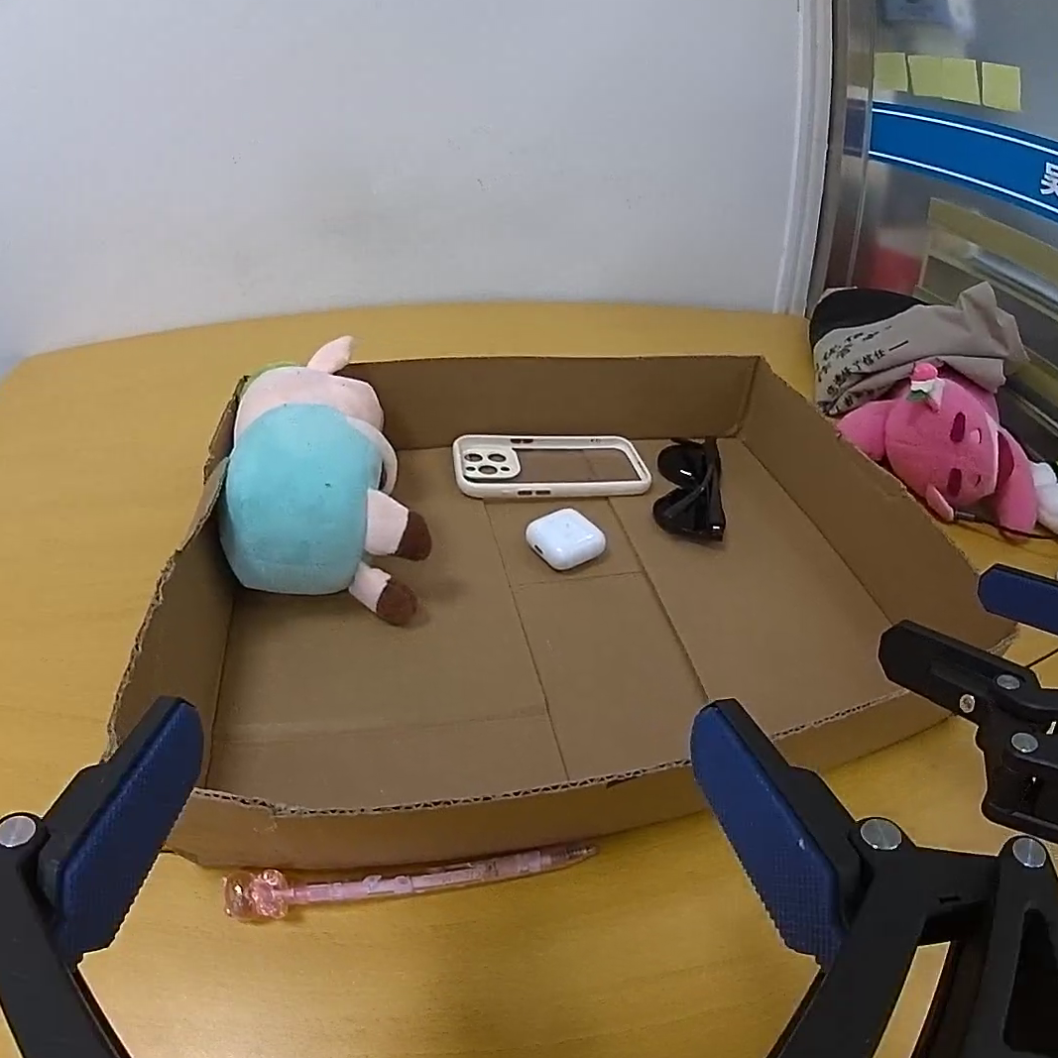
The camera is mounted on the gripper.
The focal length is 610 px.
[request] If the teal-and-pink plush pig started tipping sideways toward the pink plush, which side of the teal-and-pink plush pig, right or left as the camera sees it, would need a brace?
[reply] right
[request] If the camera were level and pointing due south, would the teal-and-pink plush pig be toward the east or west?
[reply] east
